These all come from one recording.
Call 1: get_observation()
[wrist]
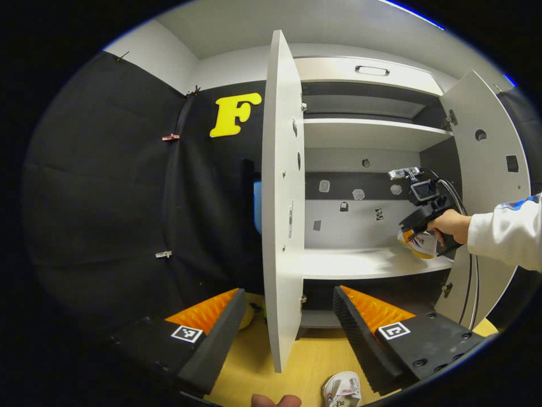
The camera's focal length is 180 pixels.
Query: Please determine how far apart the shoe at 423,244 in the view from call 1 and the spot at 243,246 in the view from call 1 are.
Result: 78.9 centimetres
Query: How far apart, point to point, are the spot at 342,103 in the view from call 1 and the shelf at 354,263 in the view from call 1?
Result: 63.8 centimetres
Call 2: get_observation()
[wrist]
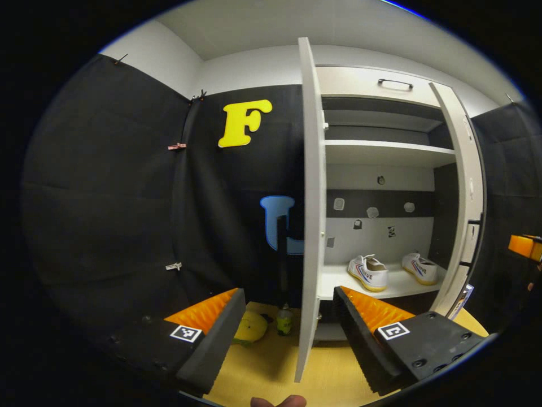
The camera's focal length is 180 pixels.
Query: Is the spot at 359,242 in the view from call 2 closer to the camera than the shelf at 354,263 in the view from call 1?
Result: no
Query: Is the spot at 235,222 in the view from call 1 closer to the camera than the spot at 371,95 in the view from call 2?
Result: no
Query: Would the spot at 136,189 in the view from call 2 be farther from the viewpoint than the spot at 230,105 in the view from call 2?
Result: no
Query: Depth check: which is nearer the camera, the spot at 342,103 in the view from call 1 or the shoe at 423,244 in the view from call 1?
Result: the shoe at 423,244 in the view from call 1
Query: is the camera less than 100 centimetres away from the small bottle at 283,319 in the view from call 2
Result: yes
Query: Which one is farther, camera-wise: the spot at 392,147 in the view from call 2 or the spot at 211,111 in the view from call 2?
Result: the spot at 211,111 in the view from call 2
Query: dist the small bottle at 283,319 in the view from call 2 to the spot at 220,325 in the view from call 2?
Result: 66.6 centimetres
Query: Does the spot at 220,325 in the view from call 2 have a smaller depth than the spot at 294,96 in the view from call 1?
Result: yes
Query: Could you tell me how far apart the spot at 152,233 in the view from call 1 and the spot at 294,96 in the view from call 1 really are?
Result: 91.1 centimetres
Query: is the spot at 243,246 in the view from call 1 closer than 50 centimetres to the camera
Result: no
